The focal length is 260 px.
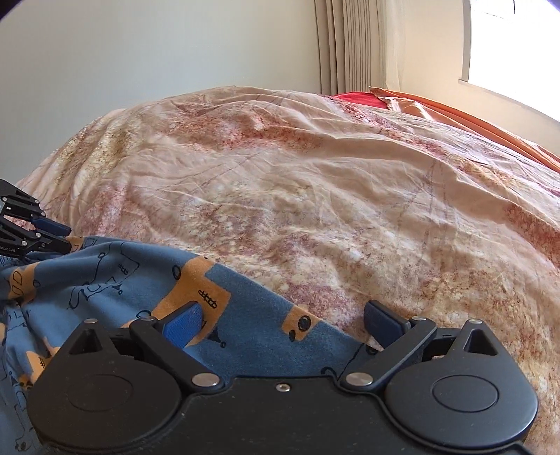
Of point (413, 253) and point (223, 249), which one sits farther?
point (223, 249)

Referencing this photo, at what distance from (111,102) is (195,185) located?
1306mm

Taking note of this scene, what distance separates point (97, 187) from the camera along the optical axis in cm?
27.9

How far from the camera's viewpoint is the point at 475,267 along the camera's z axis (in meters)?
0.146

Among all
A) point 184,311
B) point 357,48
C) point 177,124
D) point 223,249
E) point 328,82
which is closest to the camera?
point 184,311

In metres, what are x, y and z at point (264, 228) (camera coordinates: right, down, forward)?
(-0.015, -0.011, 0.209)

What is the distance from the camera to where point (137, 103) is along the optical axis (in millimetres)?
1141

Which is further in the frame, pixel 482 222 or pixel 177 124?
pixel 177 124

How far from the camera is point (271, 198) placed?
23.7 centimetres

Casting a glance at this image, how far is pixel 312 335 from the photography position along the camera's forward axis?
4.97 inches

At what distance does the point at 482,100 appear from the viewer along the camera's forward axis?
141.5 cm

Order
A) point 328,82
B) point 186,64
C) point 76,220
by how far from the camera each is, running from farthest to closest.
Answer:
1. point 328,82
2. point 186,64
3. point 76,220

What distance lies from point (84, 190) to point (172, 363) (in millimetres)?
345

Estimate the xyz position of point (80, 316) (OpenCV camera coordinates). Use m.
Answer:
(-0.149, 0.055, 0.144)

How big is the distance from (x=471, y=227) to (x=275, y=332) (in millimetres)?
180

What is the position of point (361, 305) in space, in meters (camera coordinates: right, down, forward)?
(0.046, 0.037, 0.146)

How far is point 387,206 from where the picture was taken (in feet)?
0.708

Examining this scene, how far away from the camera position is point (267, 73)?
5.687ft

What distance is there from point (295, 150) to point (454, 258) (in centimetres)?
23.5

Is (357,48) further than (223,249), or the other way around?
(357,48)

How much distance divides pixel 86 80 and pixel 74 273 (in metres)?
1.365

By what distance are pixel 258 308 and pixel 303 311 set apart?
0.97 inches

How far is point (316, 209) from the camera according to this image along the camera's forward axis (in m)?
0.220
